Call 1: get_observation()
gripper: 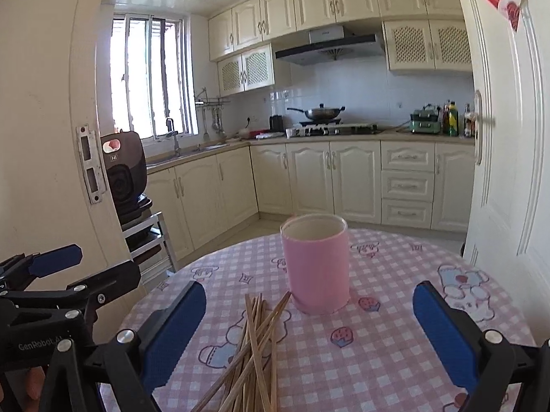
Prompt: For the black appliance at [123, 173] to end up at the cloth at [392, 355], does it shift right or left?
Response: right

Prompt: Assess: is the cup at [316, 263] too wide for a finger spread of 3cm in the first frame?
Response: yes

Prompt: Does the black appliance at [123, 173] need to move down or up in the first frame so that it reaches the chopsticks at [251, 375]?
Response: down

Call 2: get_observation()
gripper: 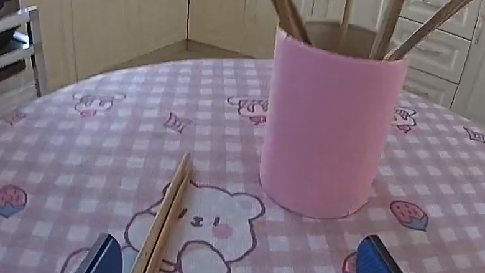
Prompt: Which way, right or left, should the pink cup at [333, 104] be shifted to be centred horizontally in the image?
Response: left

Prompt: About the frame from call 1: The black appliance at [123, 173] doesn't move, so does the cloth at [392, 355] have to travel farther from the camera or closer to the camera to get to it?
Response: farther

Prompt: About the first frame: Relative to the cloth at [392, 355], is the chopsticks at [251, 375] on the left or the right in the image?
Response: left

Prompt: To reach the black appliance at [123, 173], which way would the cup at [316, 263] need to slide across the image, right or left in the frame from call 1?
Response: left

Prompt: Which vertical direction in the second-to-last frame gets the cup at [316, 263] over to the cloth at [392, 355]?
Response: down

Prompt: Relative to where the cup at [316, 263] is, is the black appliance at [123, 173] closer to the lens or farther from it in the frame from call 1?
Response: farther

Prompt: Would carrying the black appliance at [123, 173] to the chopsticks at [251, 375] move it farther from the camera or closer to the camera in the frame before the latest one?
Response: closer

